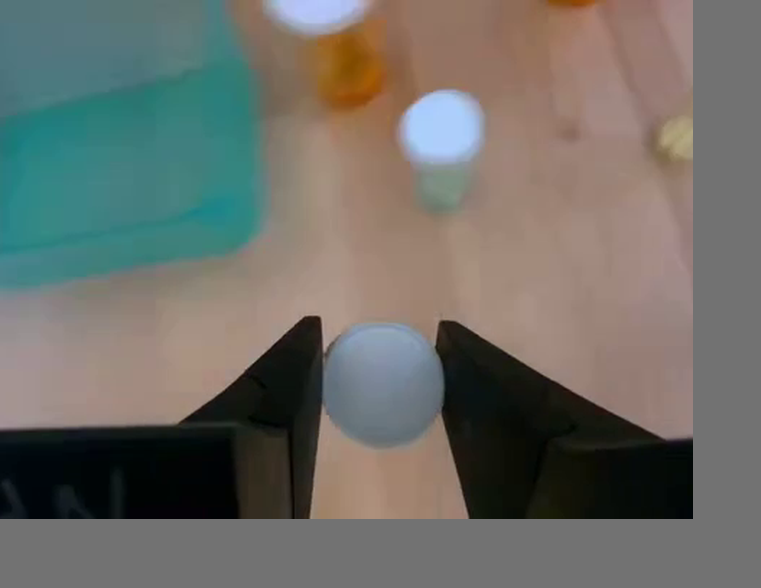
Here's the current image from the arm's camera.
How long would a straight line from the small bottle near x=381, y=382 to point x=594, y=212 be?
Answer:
Approximately 15.7 cm.
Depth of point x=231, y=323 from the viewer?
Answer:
Its depth is about 22.8 cm.
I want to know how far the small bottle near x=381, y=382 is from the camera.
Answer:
Somewhere near 9.9 cm.
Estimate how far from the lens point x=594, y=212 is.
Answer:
Approximately 20.8 cm.
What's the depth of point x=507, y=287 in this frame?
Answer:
I'd estimate 20.7 cm.
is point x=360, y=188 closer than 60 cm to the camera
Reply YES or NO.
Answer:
YES.
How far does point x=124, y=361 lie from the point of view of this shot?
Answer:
Its depth is about 23.4 cm.
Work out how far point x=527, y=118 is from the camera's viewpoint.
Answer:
Estimated at 22.3 cm.
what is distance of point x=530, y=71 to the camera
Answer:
It's roughly 22.9 cm from the lens.
